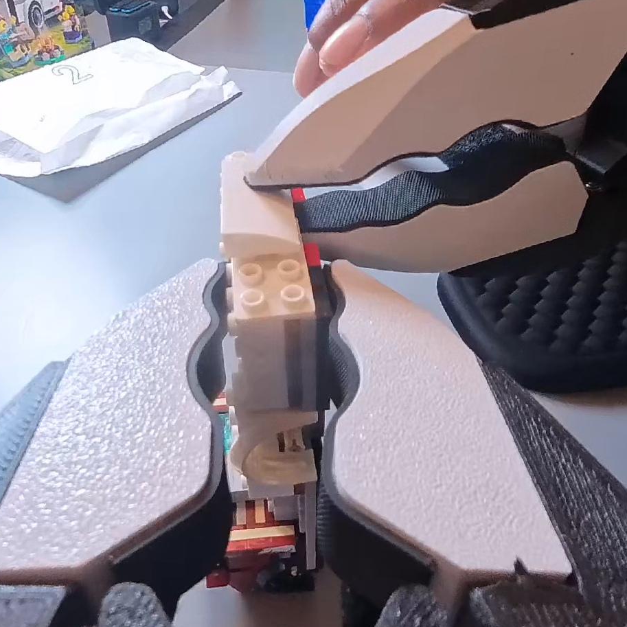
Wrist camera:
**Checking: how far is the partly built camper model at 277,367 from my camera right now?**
0.116 m

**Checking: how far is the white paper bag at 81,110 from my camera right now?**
0.487 m

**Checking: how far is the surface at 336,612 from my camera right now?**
0.236 m

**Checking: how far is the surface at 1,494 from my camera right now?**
0.069 m

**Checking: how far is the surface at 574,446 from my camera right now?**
0.082 m

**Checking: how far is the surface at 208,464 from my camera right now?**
0.075 m

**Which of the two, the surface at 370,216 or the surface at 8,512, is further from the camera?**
the surface at 370,216

